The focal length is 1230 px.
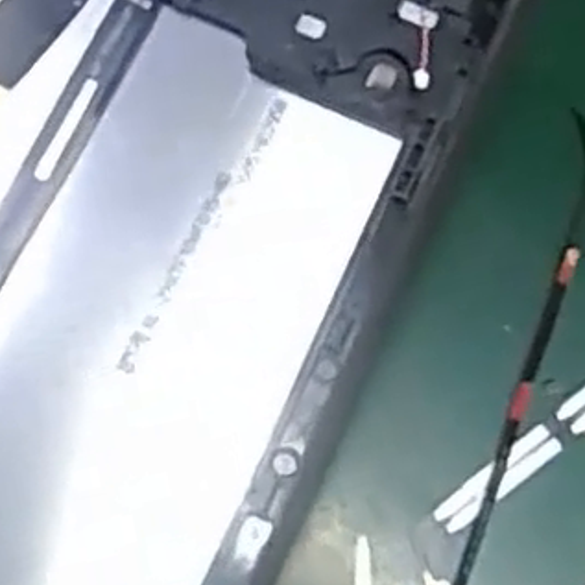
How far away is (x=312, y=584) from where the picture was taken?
0.882ft

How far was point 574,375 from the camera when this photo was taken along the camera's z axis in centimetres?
28.3

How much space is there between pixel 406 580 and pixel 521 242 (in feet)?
0.266

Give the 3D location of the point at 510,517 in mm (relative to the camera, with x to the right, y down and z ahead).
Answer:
(48, 50, 276)

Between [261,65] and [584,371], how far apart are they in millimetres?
110

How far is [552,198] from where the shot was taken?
0.291 metres

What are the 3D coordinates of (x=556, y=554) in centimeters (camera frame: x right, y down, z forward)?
(5.8, 5.7, 27.4)

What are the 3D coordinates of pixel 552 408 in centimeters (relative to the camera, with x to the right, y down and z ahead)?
(5.9, 2.6, 28.1)

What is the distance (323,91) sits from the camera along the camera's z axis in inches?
8.92

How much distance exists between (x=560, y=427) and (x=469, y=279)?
39mm

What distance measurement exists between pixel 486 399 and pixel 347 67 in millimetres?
92

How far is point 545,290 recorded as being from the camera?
287mm

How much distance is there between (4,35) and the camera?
23.1 cm

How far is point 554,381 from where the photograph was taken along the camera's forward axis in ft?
0.926

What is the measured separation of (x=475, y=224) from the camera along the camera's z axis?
11.25 inches

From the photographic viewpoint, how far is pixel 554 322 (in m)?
0.286
